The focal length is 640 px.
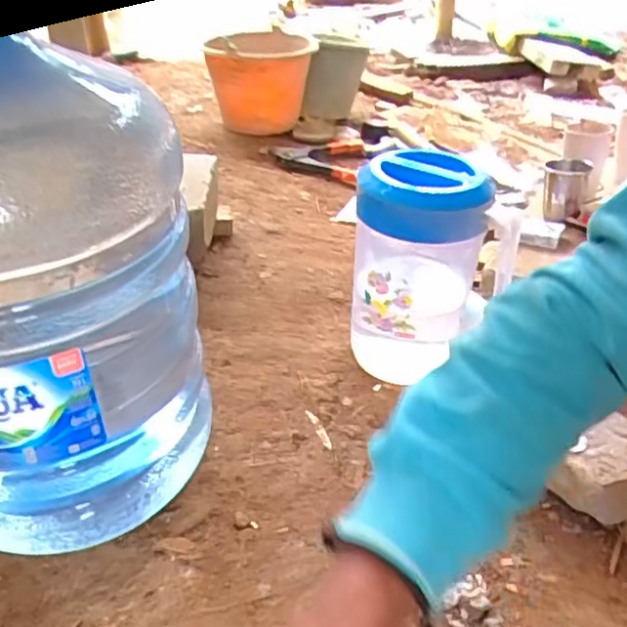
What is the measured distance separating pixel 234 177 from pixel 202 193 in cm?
36.3

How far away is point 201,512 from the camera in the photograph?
59.9 cm

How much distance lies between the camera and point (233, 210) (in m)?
1.138

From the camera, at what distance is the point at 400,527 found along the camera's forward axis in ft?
0.884

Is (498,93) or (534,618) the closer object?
(534,618)

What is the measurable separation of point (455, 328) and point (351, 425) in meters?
0.170

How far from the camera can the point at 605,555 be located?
0.603m

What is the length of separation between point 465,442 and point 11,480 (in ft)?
1.170

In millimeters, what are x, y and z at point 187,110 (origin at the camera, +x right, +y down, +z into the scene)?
(-318, -510, 1599)

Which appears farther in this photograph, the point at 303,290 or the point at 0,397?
the point at 303,290

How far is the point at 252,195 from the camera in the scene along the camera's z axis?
1206 millimetres

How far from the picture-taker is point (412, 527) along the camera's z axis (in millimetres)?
270

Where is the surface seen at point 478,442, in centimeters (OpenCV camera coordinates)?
(7.5, 5.9, 28.9)

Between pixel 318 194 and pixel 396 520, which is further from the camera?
pixel 318 194

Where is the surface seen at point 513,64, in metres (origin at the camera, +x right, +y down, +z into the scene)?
(0.638, -0.794, 2.027)

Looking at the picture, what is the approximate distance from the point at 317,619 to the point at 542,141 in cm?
161.1

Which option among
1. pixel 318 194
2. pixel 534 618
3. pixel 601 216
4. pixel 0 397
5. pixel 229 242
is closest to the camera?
pixel 601 216

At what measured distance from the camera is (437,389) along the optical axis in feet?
1.032

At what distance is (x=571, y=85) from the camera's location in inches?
72.93

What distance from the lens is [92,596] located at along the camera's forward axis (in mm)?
521

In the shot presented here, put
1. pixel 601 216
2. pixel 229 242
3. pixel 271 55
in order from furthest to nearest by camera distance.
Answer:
pixel 271 55 → pixel 229 242 → pixel 601 216

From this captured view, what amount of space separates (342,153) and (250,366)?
30.89 inches

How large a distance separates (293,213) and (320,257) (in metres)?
0.159
